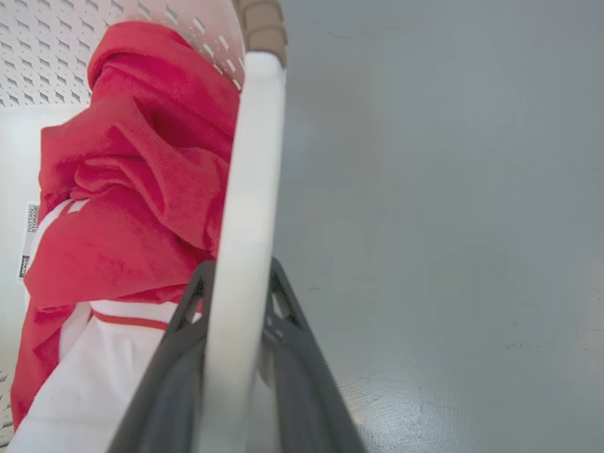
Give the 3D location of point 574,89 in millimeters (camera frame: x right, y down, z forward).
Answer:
(242, -123, 379)

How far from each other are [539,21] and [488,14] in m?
0.045

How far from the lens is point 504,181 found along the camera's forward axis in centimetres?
37.4

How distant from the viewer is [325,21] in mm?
392

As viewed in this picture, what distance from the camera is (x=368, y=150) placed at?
384mm

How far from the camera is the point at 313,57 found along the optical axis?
0.391 metres

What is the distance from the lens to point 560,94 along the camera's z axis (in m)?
0.379

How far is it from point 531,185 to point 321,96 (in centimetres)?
20.3

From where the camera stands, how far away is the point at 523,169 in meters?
0.376

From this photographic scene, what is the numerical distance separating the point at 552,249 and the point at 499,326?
79 mm

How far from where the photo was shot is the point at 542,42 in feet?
1.252

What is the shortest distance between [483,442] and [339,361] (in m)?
0.124

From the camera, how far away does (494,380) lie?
1.126 feet

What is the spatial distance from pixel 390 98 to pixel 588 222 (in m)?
0.196

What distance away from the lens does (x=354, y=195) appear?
0.374 metres

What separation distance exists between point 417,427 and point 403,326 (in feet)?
0.270

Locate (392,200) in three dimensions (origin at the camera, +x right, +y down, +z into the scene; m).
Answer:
(0.081, -0.024, 0.372)

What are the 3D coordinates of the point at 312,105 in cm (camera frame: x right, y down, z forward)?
(1.0, -12.1, 39.0)
